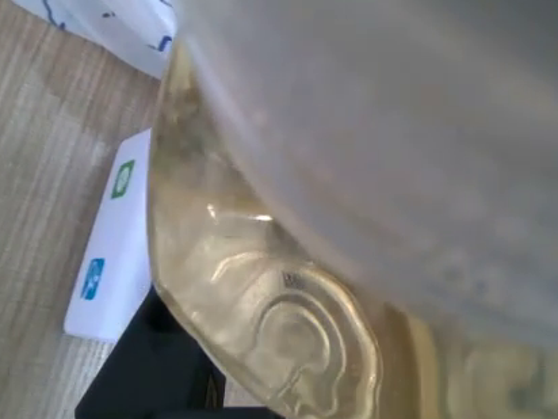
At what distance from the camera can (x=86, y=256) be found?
0.225m

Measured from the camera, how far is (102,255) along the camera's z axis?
0.692 feet

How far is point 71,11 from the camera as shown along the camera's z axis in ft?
0.749

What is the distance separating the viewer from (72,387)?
8.53 inches

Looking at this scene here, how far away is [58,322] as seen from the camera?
0.714ft

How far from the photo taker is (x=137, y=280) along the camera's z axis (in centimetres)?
18.4

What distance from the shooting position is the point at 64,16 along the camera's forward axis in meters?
0.230

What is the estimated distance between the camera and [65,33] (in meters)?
0.236

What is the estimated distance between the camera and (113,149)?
0.243 meters
